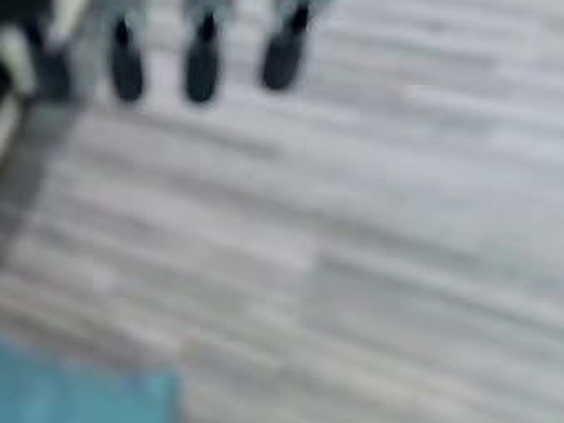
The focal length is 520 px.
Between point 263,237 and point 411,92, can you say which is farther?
point 411,92

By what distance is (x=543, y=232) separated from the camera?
598 millimetres

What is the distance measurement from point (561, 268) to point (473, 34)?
0.995ft

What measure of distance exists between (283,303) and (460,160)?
0.255 meters

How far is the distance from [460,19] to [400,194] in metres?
0.264

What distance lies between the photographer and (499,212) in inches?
23.84

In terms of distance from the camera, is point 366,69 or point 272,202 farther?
point 366,69

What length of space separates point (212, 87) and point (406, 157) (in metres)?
0.501

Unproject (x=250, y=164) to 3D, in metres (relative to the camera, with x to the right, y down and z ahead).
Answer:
(-0.037, -0.056, 0.622)

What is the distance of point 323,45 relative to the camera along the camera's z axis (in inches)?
27.36

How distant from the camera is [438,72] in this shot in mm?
681

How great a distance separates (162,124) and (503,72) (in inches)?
16.11

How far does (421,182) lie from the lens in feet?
2.023

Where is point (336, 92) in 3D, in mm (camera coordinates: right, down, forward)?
(65, -146, 666)

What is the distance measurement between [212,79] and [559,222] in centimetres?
54.1

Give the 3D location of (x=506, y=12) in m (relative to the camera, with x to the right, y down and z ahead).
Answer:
(0.273, -0.250, 0.720)

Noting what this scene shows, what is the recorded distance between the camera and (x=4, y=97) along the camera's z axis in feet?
0.221

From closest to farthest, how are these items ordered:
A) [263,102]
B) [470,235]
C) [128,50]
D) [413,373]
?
[128,50] < [413,373] < [470,235] < [263,102]

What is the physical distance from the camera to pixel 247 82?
0.670 meters

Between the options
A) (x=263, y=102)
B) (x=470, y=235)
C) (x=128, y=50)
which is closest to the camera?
(x=128, y=50)

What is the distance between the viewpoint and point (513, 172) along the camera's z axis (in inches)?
24.63

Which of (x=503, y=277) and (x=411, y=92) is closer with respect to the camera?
(x=503, y=277)

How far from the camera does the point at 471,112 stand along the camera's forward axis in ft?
2.155
